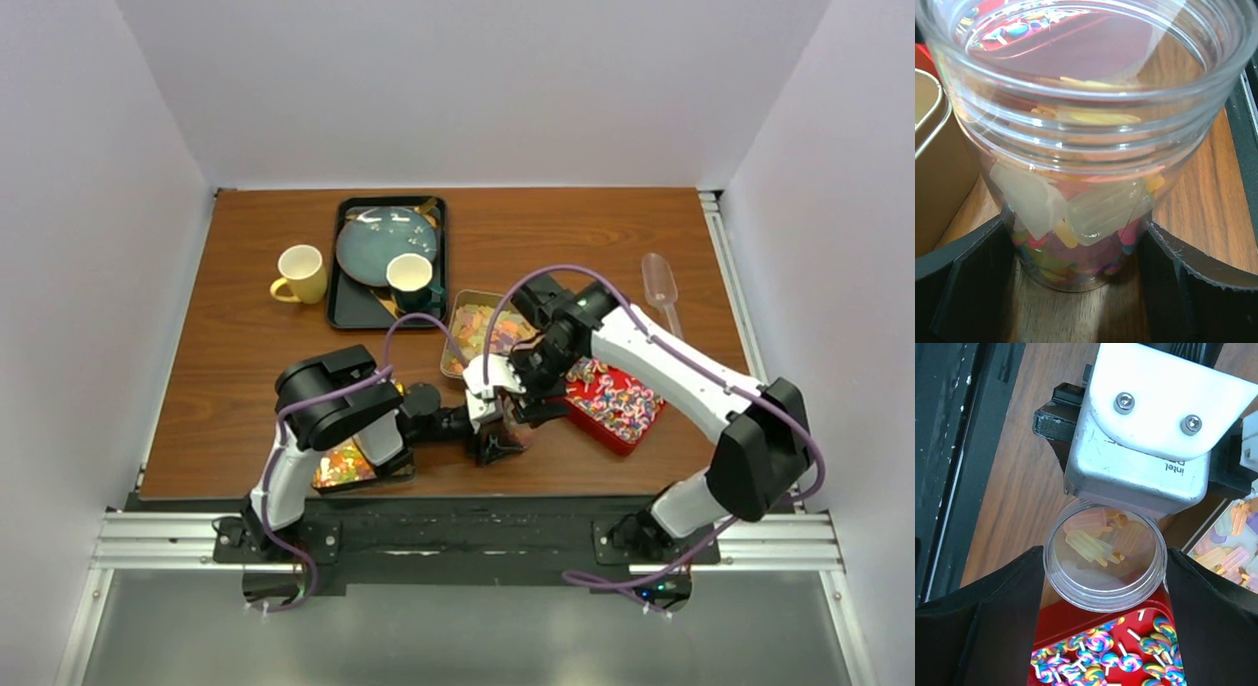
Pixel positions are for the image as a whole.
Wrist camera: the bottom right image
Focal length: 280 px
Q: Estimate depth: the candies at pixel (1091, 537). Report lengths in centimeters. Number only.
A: 17.4
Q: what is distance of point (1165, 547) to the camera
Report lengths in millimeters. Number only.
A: 151
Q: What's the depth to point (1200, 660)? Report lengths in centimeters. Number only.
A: 9.1
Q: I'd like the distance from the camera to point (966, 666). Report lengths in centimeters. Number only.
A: 6.8
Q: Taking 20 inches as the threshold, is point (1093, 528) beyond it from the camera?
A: nope
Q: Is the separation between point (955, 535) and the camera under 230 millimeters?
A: nope
